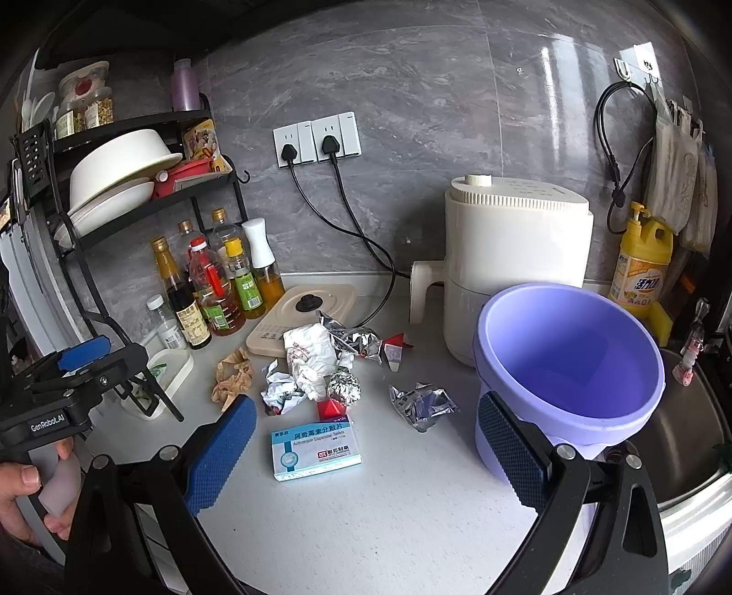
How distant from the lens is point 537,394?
307mm

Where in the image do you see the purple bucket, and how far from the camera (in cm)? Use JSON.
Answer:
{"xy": [572, 357], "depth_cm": 27.5}

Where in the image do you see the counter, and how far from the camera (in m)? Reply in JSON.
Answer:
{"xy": [366, 527], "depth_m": 0.233}

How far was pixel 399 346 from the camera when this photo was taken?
1.442 feet

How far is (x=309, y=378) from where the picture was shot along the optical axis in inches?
15.57

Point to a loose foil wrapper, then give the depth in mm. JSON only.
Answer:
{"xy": [423, 405], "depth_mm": 320}

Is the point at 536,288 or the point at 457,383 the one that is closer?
the point at 536,288

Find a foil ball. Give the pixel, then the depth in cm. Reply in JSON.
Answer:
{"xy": [344, 388], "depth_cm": 36.5}

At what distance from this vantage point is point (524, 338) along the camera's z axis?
0.969 feet

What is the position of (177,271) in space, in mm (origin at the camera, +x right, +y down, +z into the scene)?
(-375, -85, 467)

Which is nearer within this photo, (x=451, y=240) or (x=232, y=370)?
(x=451, y=240)

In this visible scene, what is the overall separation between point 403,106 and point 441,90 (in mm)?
77

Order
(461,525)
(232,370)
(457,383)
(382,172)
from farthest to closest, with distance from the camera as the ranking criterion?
1. (382,172)
2. (232,370)
3. (457,383)
4. (461,525)

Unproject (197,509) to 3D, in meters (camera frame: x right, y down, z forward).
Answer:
(-0.048, 0.056, 0.055)

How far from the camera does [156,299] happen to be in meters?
0.47

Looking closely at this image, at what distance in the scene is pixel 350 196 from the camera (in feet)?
1.70

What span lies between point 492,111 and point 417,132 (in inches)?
5.71

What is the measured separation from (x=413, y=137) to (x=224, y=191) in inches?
17.34

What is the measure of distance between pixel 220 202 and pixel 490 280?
610 mm

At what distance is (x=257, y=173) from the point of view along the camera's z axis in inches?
20.78

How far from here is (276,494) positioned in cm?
27.1
